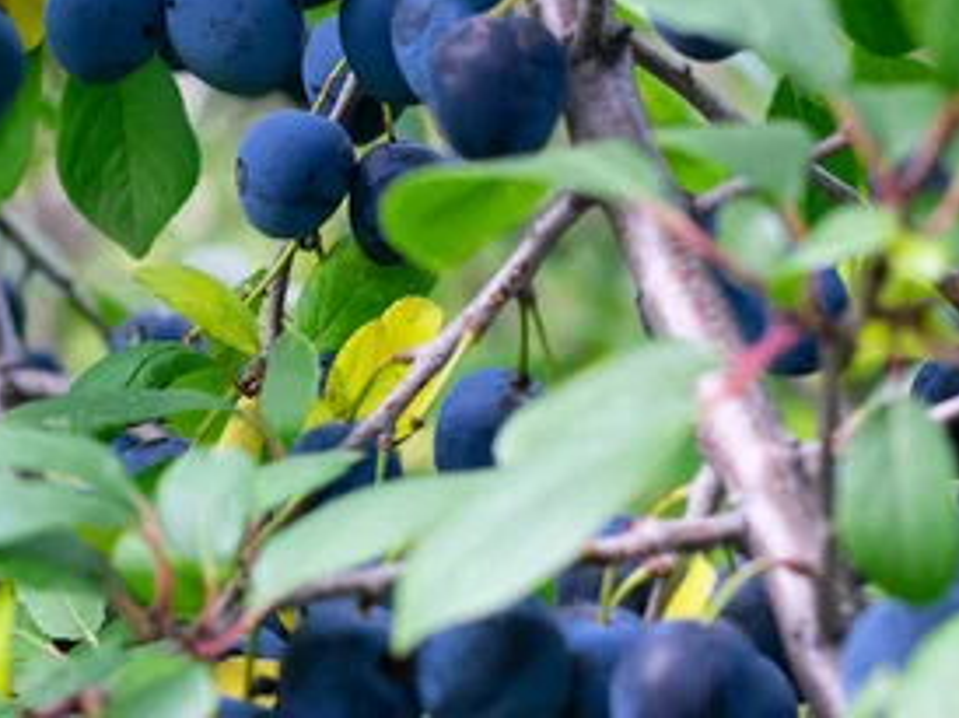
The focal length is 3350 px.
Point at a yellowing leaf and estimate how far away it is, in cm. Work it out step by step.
Pixel: (379, 359)
Edges: (334, 415), (428, 302)
Span in pixels = √((428 - 334)² + (415 - 302)²) = 147 px
Actual span ≈ 2.5 cm
Depth = focal length × actual span / span in pixels = 3350 × 2.5 / 147 = 57.0 cm
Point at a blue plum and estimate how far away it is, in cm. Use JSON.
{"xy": [236, 19], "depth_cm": 56.3}
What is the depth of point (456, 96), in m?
0.484
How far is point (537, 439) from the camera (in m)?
0.408
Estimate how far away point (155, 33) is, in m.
0.581
